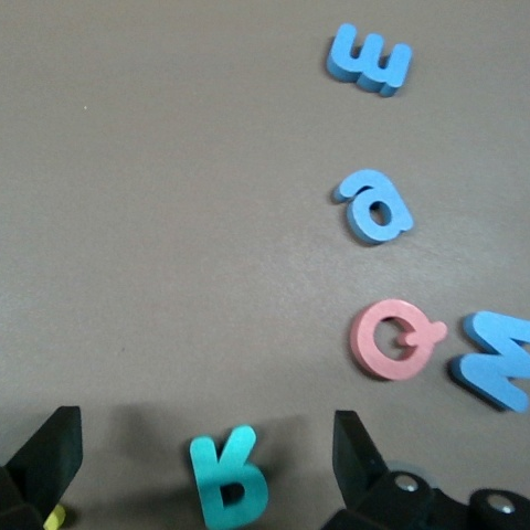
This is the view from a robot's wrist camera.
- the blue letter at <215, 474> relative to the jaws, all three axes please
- Right by 0.3 centimeters, down by 1.4 centimeters and back by 0.6 centimeters.
